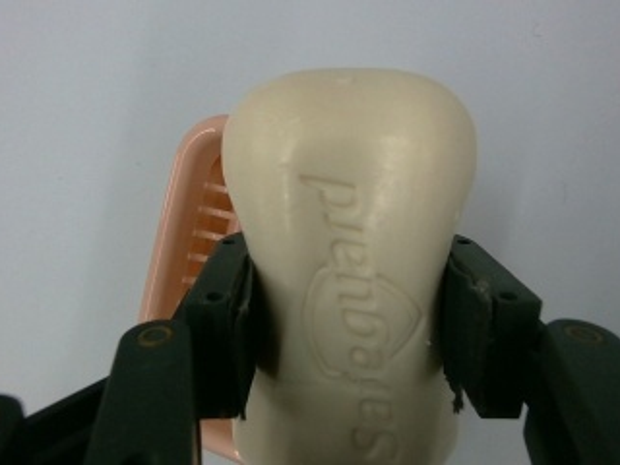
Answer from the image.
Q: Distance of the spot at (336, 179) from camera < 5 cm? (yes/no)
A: no
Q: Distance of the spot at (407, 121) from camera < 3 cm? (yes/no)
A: no
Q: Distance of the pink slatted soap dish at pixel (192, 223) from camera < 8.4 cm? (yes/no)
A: no
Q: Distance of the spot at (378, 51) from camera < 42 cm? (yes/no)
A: yes
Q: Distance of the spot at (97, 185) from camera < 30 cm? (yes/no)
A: yes
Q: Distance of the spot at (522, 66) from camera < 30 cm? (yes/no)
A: yes
